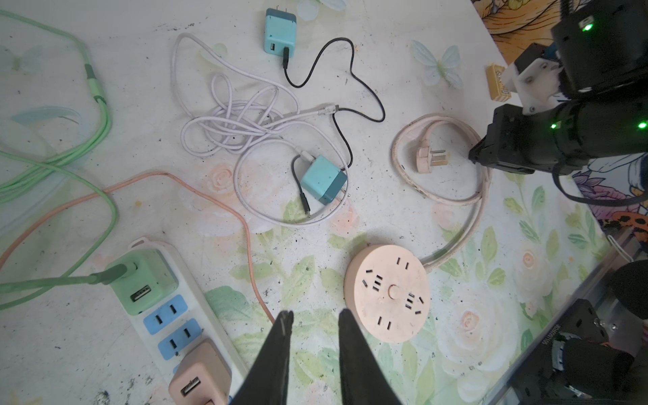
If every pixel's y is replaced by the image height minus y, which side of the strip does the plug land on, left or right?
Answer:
right
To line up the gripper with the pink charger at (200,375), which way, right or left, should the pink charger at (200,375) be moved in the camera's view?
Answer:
right
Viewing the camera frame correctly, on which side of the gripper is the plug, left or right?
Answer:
right
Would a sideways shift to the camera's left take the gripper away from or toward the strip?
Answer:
toward
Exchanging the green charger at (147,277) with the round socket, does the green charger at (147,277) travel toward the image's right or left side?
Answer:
right
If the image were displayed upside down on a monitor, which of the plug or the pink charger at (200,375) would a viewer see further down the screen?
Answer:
the plug
